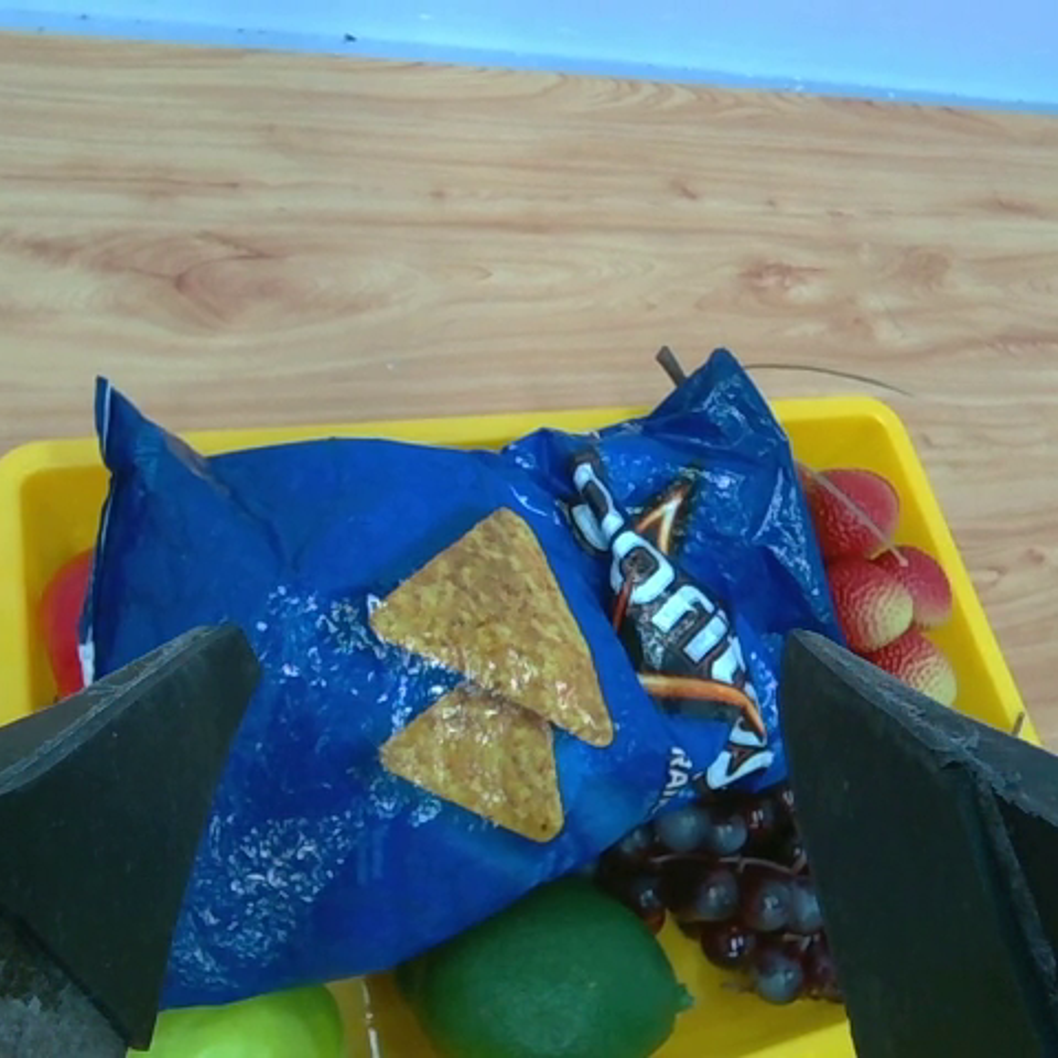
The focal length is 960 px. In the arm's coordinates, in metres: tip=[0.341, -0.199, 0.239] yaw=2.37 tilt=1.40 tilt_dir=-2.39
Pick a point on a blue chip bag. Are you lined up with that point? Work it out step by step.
Blue chip bag: pixel (263, 538)
Where the gripper would land if lowered vertically: (385, 813)
Error right in the picture ≈ -0.040 m
Error up in the picture ≈ 0.068 m
Picture right, in the arm's axes = (cos(yaw), sin(yaw)) = (cos(2.37), sin(2.37)) = (-0.717, 0.697)
Picture up, in the arm's axes = (-sin(yaw), cos(yaw)) = (-0.697, -0.717)
Move = error right × picture right + error up × picture up = -0.040 × (-0.717, 0.697) + 0.068 × (-0.697, -0.717) = (-0.019, -0.077) m
New position = tip + move = (0.341, -0.199) + (-0.019, -0.077) = (0.322, -0.276) m
Distance to move = √((-0.019)² + (-0.077)²) = 0.079 m
Lined up (within 0.02 m)? 0.079 ≥ 0.02, so no
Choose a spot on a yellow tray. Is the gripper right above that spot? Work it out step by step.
Yellow tray: pixel (42, 494)
Where the gripper would land if lowered vertically: (385, 813)
Error right in the picture ≈ -0.114 m
Error up in the picture ≈ 0.107 m
Picture right, in the arm's axes = (cos(yaw), sin(yaw)) = (cos(2.37), sin(2.37)) = (-0.717, 0.697)
Picture up, in the arm's axes = (-sin(yaw), cos(yaw)) = (-0.697, -0.717)
Move = error right × picture right + error up × picture up = -0.114 × (-0.717, 0.697) + 0.107 × (-0.697, -0.717) = (0.007, -0.156) m
New position = tip + move = (0.341, -0.199) + (0.007, -0.156) = (0.348, -0.355) m
Distance to move = √(0.007² + (-0.156)²) = 0.156 m
Lined up (within 0.02 m)? 0.156 ≥ 0.02, so no
